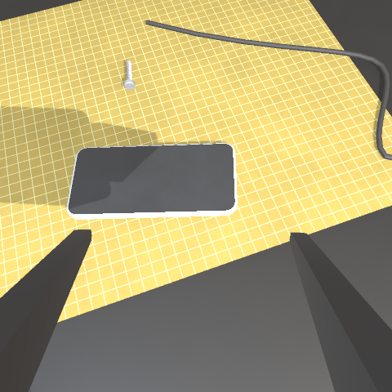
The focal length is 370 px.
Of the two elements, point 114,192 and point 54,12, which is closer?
point 114,192

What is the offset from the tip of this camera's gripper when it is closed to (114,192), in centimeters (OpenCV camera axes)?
(-7.1, -2.1, 17.1)

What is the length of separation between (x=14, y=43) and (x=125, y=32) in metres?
0.130

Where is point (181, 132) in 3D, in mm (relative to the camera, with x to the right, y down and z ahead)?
(-14, -64, 370)

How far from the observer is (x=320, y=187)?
1.084ft

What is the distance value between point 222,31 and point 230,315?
0.316 m

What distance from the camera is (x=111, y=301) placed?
302 millimetres

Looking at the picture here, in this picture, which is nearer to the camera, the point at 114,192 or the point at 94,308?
the point at 94,308

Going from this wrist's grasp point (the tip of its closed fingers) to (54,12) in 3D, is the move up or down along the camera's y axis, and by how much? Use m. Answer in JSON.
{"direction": "up", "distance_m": 0.242}

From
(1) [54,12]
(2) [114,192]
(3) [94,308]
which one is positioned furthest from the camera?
(1) [54,12]

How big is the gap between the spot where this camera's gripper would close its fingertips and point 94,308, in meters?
0.172

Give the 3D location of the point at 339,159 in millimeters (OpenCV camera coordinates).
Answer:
(134, -34, 341)

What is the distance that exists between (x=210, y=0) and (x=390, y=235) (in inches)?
13.49

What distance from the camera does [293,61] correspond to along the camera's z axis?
400mm

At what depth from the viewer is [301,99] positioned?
376 mm

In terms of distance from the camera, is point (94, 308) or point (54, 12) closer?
point (94, 308)

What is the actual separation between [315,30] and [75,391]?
0.424 m

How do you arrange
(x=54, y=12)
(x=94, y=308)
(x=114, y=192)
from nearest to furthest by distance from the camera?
1. (x=94, y=308)
2. (x=114, y=192)
3. (x=54, y=12)

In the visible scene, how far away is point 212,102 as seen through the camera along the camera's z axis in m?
0.383

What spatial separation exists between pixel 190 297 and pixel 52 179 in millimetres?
172

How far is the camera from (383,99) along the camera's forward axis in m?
0.362

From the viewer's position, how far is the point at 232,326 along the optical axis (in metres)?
0.286

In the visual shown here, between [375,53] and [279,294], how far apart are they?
0.288 metres

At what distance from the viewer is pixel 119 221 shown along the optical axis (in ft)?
1.091

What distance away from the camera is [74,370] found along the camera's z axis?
28.3cm

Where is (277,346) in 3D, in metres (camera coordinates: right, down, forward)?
(0.061, 0.113, 0.277)
